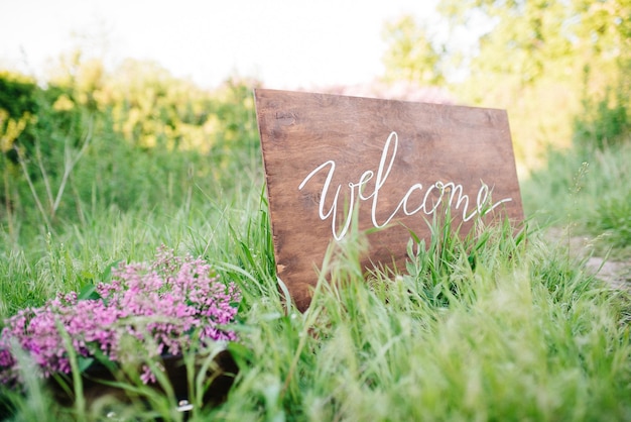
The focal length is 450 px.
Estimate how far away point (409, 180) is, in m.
1.130
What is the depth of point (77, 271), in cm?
100.9
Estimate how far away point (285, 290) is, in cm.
90.2
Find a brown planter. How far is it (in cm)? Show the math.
Location: (172, 373)
Edge pixels: (51, 389), (235, 375)
Size in pixels = sqrt((235 - 51)**2 + (389 - 375)**2) = 185 px
Physical size ~ 29.2 cm
Depth = focal length * physical size / size in pixels = 450 * 29.2 / 185 = 71.0 cm
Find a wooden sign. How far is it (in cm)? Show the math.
Location: (376, 174)
Edge pixels: (267, 188), (513, 157)
Size in pixels = sqrt((513 - 267)**2 + (188 - 157)**2) = 248 px
Physical size ~ 59.5 cm
Depth = focal length * physical size / size in pixels = 450 * 59.5 / 248 = 108.0 cm
